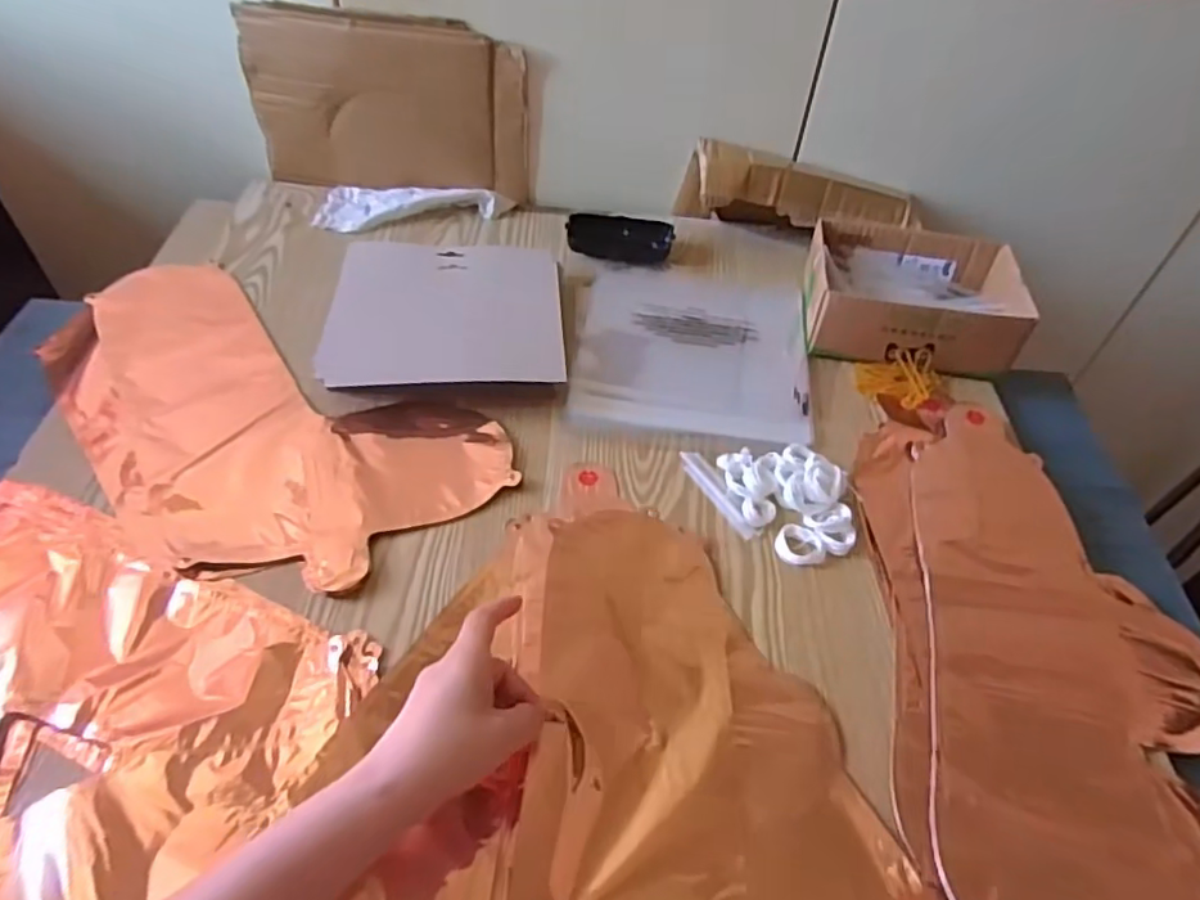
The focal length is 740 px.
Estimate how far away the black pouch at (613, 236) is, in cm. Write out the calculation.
Opposite edges: (566, 232), (672, 246)
True size ≈ 11.1 cm
Size in pixels = √((672 − 566)² + (246 − 232)²) = 107 px
Distance = focal length × true size / size in pixels = 740 × 11.1 / 107 = 76.8 cm
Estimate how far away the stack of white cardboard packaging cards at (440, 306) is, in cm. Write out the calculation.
Opposite edges: (323, 327), (563, 320)
True size ≈ 21.3 cm
Size in pixels = √((563 − 323)² + (327 − 320)²) = 240 px
Distance = focal length × true size / size in pixels = 740 × 21.3 / 240 = 65.7 cm
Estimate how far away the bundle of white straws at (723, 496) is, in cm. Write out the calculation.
Opposite edges: (681, 451), (752, 538)
True size ≈ 8.6 cm
Size in pixels = √((752 − 681)² + (538 − 451)²) = 112 px
Distance = focal length × true size / size in pixels = 740 × 8.6 / 112 = 56.8 cm
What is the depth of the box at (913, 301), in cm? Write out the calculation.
Opposite edges: (802, 286), (1038, 319)
True size ≈ 22.3 cm
Size in pixels = √((1038 − 802)² + (319 − 286)²) = 238 px
Distance = focal length × true size / size in pixels = 740 × 22.3 / 238 = 69.3 cm
